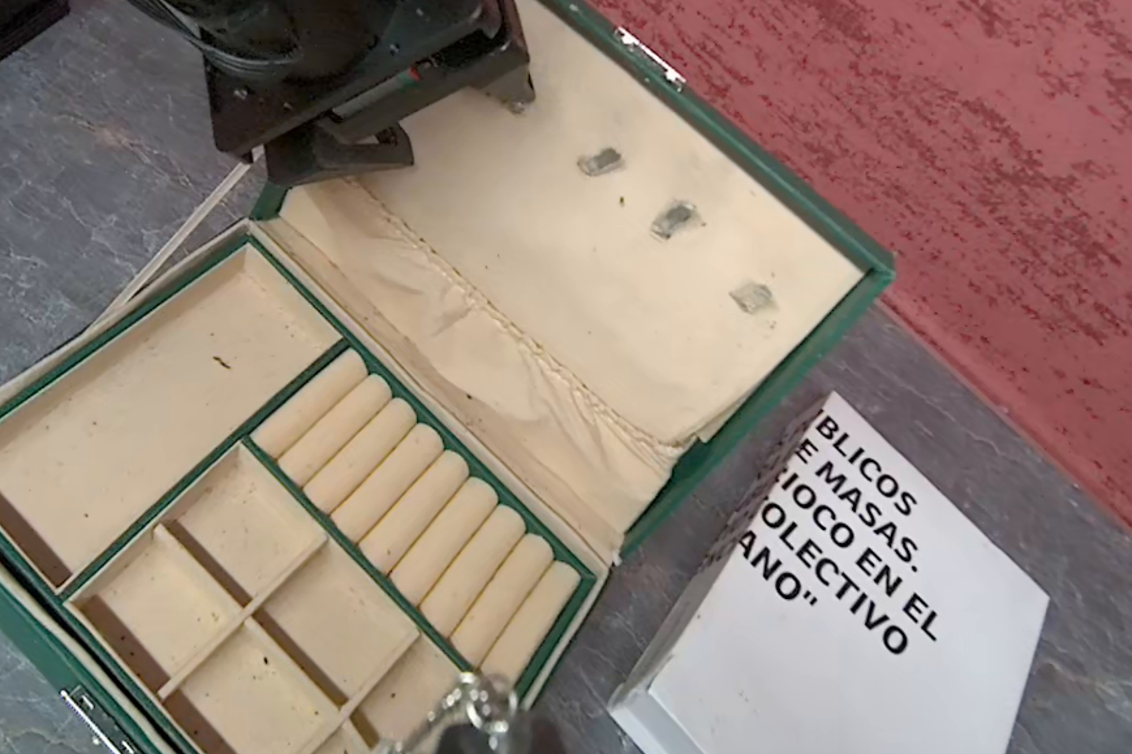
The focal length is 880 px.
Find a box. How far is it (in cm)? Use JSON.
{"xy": [317, 487], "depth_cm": 36.3}
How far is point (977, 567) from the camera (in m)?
0.486
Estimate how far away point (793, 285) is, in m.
0.345
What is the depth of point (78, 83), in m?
0.490
